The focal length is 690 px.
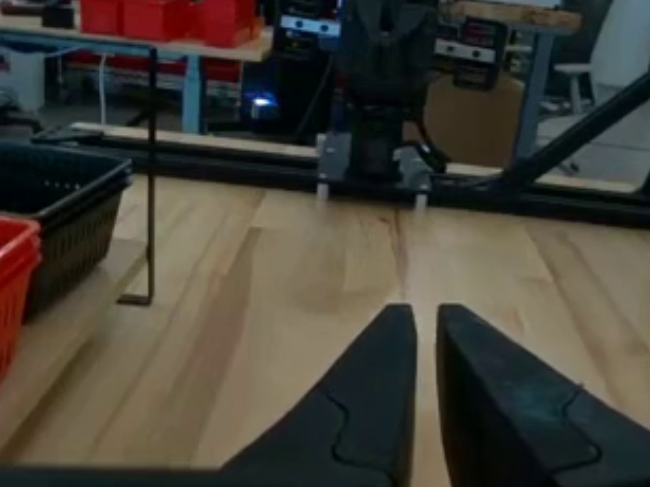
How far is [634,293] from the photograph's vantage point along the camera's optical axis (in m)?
0.596

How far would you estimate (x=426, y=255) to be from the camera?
63.0 centimetres

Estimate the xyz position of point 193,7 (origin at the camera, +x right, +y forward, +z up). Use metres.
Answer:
(-0.455, 2.410, 0.828)

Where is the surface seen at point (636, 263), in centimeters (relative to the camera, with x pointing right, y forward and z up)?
(31.0, 66.1, -2.0)

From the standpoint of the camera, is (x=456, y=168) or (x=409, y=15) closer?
(x=409, y=15)

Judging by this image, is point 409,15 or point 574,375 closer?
point 574,375

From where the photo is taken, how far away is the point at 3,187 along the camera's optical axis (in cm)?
46.7

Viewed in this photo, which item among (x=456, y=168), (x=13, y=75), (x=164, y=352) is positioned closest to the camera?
(x=164, y=352)

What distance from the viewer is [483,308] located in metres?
0.543

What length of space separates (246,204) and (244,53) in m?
1.661

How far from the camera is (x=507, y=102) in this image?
2.497 metres

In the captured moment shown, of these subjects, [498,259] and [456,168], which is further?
[456,168]

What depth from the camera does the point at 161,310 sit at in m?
0.501

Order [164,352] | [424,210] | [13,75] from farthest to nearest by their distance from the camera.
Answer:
1. [13,75]
2. [424,210]
3. [164,352]

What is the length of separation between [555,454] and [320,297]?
0.476m

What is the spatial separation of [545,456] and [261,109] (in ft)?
11.807

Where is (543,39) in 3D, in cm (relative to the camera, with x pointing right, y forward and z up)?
(78.2, 237.8, 73.1)

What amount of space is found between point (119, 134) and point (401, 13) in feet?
1.495

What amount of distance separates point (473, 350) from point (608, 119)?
70.2 cm

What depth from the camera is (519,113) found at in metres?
2.496

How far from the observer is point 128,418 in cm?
38.5

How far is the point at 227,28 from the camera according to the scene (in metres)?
2.316

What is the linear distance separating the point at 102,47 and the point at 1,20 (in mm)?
448
